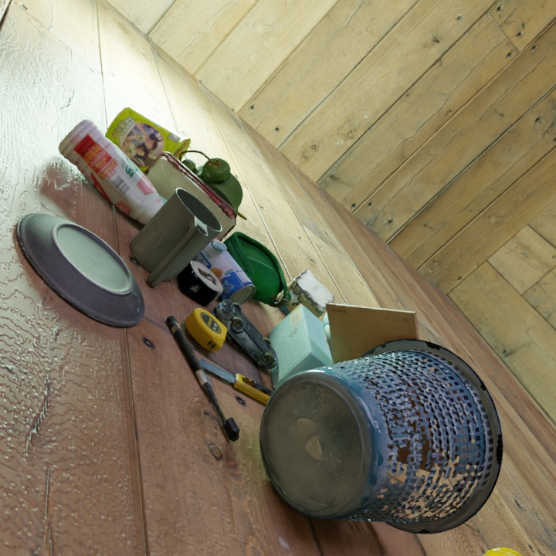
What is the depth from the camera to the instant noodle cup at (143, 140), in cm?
123.8
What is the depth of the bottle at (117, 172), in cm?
104.6
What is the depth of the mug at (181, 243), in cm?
95.2
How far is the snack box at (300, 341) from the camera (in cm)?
103.2
